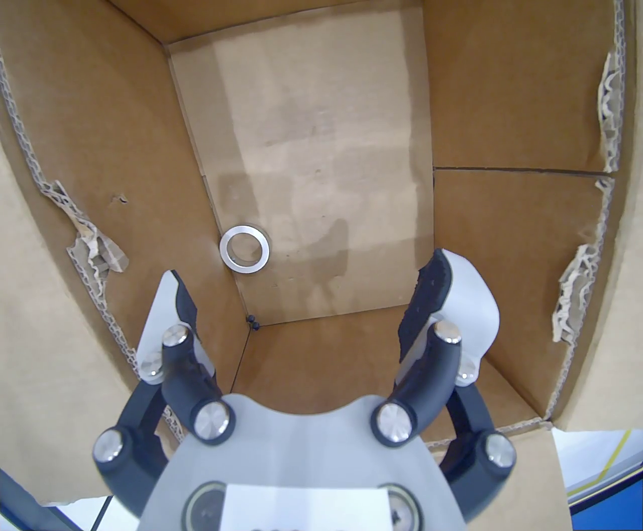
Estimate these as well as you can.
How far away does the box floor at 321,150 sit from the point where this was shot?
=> Its depth is about 0.221 metres.
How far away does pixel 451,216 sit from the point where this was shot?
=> Its depth is about 0.214 metres.
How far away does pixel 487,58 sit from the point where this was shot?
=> Its depth is about 0.133 metres.
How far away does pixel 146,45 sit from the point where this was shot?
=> Its depth is about 0.163 metres.
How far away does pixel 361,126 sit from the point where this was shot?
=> Its depth is about 0.214 metres.
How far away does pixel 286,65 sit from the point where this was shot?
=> Its depth is about 0.196 metres.
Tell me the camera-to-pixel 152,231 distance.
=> Somewhere near 0.148 metres.
